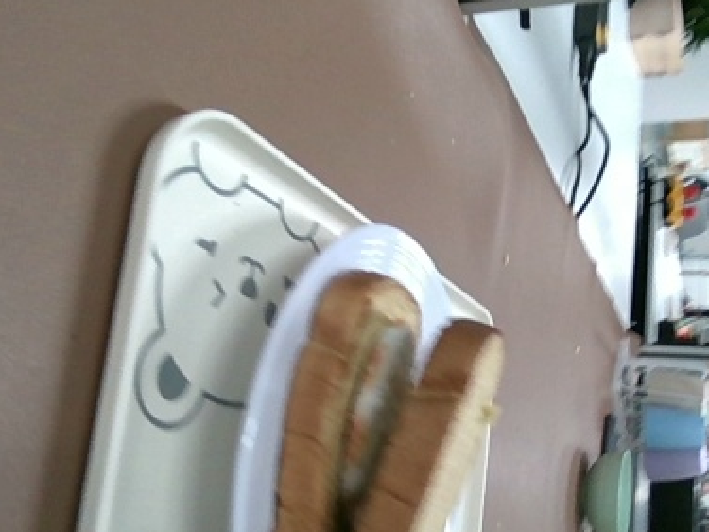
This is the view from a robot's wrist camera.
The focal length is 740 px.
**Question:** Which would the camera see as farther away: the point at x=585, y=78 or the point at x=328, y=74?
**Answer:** the point at x=585, y=78

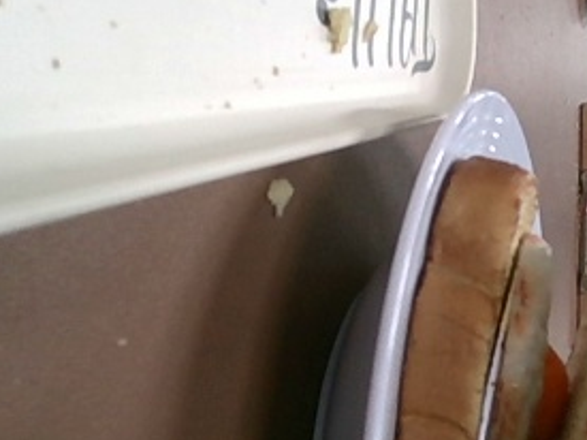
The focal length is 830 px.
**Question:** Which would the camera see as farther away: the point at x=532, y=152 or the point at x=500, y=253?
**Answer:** the point at x=532, y=152

